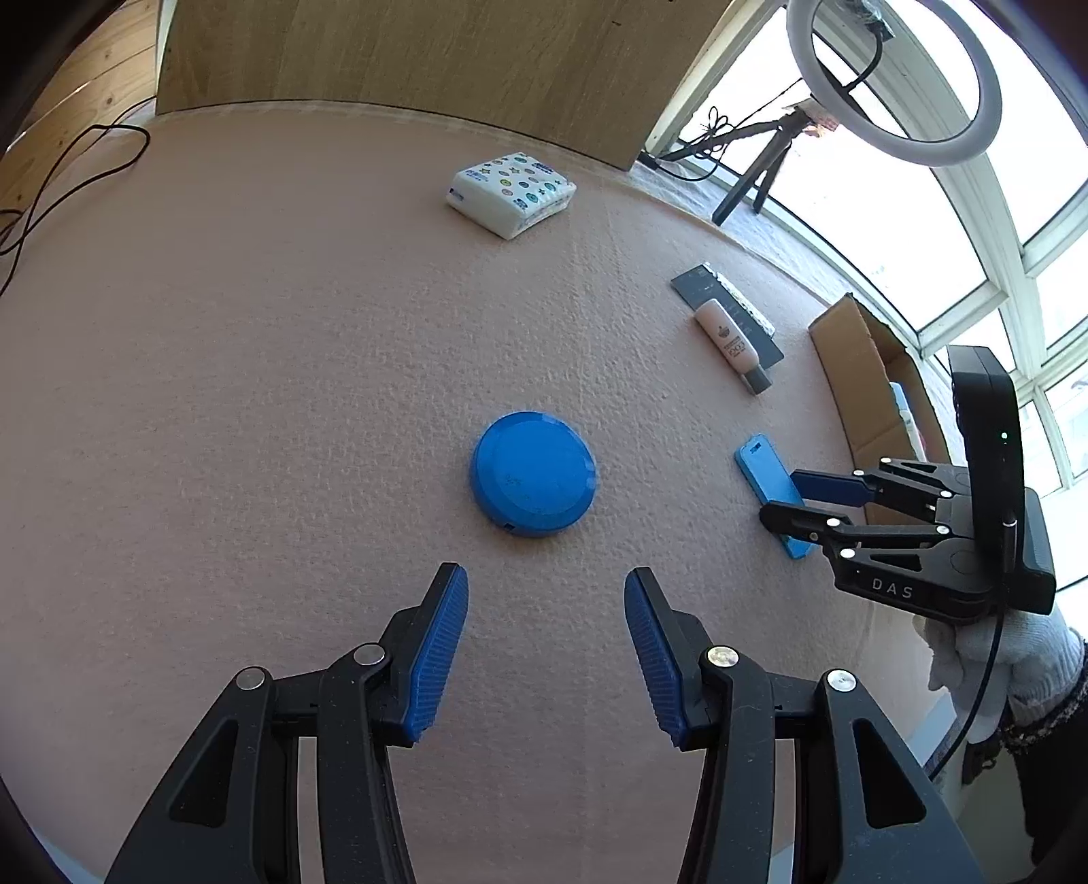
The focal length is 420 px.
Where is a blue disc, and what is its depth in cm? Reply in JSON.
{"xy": [534, 474], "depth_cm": 15.8}
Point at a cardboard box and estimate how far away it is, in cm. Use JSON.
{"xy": [863, 354], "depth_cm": 28.9}
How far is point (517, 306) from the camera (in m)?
0.208
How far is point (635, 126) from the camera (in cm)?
30.8
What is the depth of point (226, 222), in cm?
15.8
